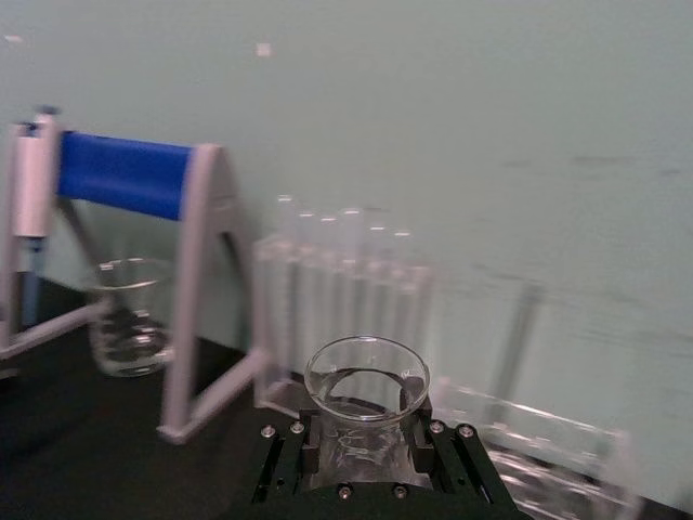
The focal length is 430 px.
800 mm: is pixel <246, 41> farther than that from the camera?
No
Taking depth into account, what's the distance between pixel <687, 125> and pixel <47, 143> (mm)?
556 mm
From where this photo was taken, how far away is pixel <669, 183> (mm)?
300 mm
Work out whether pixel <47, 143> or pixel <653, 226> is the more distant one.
Pixel <47, 143>
